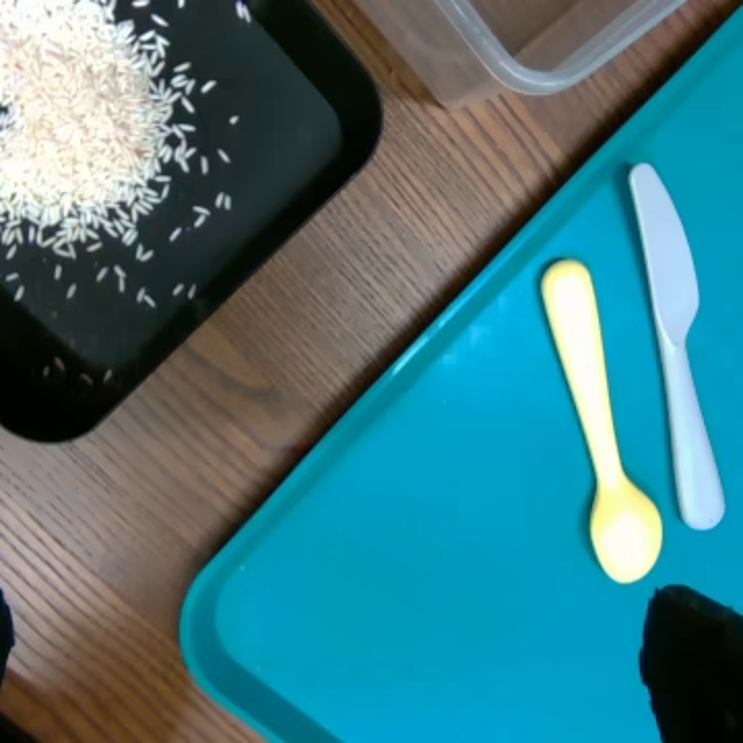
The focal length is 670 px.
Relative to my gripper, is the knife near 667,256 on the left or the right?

right

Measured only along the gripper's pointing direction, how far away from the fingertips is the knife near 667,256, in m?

0.217m

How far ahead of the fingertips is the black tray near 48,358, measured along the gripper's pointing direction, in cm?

18.5cm

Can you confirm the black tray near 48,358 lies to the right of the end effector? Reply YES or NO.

NO

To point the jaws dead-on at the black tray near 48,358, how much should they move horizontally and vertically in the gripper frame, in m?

0.117m left, then 0.046m down

